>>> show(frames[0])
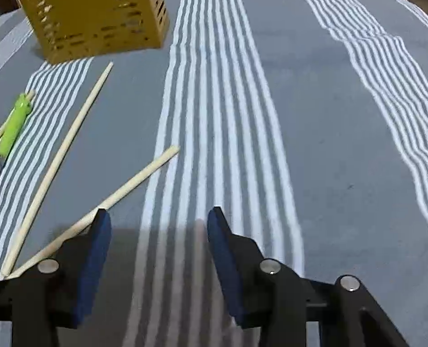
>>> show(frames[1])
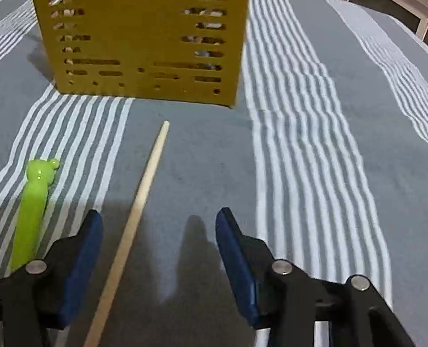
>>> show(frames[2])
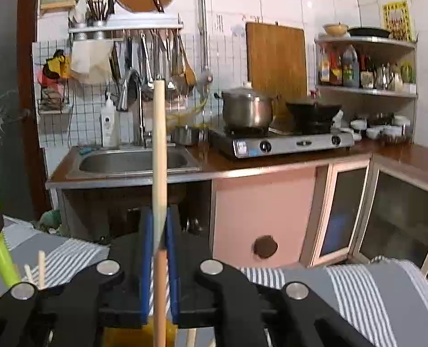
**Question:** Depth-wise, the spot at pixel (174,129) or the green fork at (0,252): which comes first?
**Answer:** The green fork at (0,252)

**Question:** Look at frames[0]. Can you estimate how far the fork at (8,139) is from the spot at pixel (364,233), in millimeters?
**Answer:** 273 mm

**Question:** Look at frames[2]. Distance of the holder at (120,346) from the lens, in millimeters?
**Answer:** 189 mm

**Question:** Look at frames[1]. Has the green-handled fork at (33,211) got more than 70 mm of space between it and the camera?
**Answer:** Yes

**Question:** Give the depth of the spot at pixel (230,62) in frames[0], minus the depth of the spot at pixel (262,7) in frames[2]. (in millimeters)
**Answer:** -1237 mm

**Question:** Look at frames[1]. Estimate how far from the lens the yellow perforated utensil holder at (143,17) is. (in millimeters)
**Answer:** 153 mm

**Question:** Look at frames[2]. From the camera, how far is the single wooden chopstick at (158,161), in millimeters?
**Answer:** 138 mm

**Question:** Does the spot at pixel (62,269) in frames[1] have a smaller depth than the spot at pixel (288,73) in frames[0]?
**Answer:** Yes

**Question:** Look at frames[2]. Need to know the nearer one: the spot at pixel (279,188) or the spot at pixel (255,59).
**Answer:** The spot at pixel (279,188)

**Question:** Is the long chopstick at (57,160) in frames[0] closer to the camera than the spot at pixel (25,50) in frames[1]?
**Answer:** Yes

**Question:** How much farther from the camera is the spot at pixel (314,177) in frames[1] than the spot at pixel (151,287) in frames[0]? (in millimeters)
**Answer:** 48 mm

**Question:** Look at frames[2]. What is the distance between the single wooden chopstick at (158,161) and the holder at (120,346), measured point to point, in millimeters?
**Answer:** 167 mm

